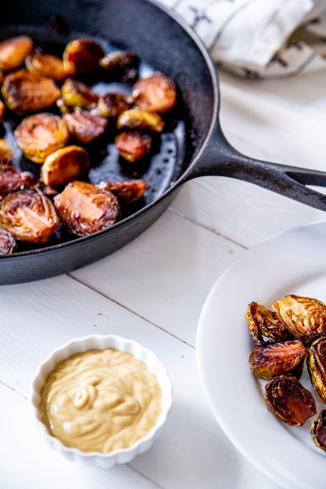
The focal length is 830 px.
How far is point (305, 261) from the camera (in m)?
0.513
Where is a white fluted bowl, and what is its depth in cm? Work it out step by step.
Pixel: (101, 345)
Endpoints: (87, 337), (118, 463)
Size in the image = √((118 − 87)² + (463 − 337)²) = 130 px
Physical size ≈ 6.9 cm
Depth = focal length × physical size / size in the image = 830 × 6.9 / 130 = 44.1 cm
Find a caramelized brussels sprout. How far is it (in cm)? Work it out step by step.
Pixel: (86, 208)
Endpoints: (54, 201), (119, 214)
Size in the image = √((119 − 54)² + (214 − 201)²) = 66 px
Physical size ≈ 4.2 cm
Depth = focal length × physical size / size in the image = 830 × 4.2 / 66 = 52.8 cm
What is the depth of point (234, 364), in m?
0.465
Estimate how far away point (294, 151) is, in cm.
61.6
